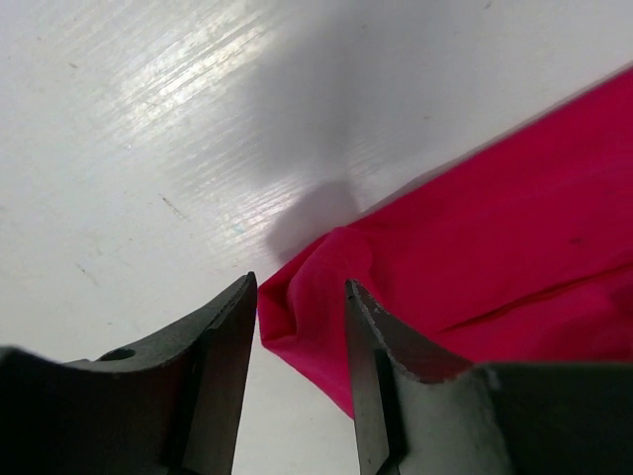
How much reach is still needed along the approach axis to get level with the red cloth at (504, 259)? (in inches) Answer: 1.7
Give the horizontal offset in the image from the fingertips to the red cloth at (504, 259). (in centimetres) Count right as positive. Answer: 10.7
